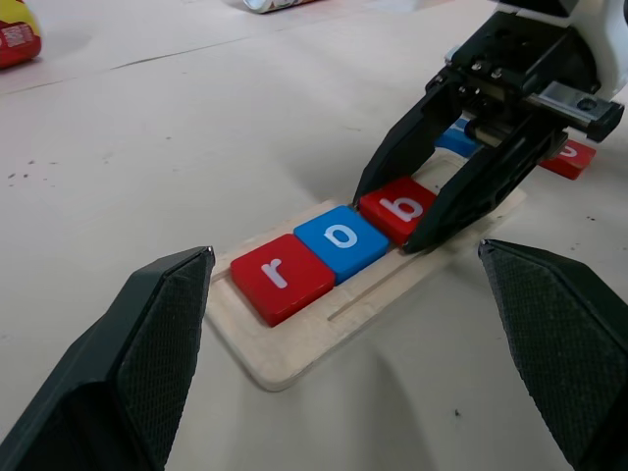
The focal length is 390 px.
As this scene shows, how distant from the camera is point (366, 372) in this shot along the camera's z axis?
0.449 feet

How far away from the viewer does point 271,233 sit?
0.180m

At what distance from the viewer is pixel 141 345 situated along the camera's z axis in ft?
0.207

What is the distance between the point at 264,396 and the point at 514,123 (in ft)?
0.502

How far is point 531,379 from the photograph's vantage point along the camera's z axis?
0.266 feet

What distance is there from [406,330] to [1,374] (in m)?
0.142

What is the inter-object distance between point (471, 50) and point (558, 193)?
0.343ft

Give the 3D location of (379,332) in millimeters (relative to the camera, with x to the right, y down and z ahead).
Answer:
(24, 37, 148)

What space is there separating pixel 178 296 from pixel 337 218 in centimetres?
11.2

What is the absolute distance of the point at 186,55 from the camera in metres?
0.334

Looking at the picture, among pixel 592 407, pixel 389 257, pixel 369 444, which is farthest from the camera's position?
pixel 389 257

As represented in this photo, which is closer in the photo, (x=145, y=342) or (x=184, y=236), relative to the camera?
(x=145, y=342)

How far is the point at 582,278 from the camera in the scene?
7.3 centimetres

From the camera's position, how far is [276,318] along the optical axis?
14.5 cm

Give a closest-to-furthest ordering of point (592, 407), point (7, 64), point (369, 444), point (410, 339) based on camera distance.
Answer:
point (592, 407) < point (369, 444) < point (410, 339) < point (7, 64)

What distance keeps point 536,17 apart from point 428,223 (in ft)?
0.304

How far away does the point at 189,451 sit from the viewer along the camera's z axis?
0.371ft

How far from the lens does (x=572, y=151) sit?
237 millimetres

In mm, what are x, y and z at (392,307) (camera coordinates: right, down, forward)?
(31, 29, 157)

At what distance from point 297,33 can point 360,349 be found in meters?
0.346

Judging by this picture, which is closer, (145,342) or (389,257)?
(145,342)

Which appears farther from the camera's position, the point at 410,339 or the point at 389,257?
the point at 389,257

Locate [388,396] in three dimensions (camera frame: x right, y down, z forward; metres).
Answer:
(0.024, 0.054, 0.131)
